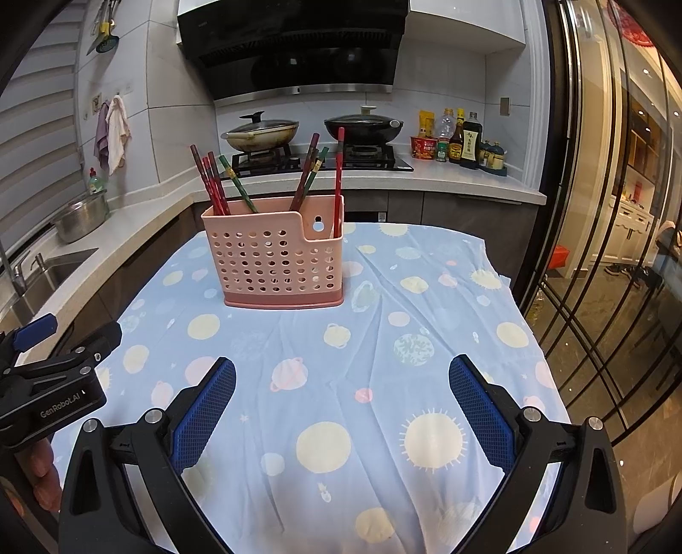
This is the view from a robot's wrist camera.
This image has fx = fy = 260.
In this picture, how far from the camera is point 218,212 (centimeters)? It's about 33.4 centimeters away.
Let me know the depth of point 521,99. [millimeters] 713 millimeters from the camera.
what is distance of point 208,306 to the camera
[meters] Estimated at 0.376 meters.
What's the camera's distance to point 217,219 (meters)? It's about 0.295 meters away.
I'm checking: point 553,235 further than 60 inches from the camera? No.
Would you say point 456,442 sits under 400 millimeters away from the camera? Yes.
